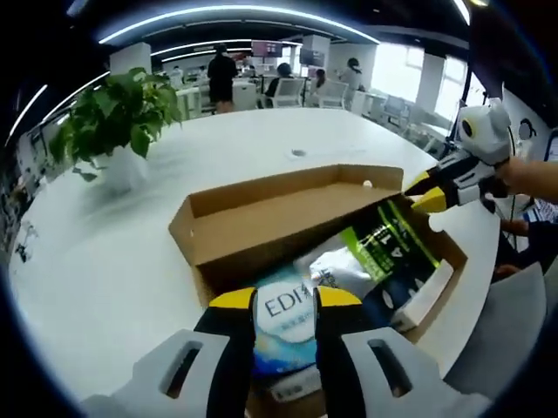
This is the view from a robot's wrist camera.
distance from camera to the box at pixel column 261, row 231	0.191 metres
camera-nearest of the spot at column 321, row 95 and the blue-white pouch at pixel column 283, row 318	The blue-white pouch at pixel column 283, row 318
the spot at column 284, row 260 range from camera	0.196 metres
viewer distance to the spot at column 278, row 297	0.173 metres
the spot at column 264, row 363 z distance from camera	0.124 metres
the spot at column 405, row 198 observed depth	0.228 metres
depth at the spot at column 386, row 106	3.661 metres
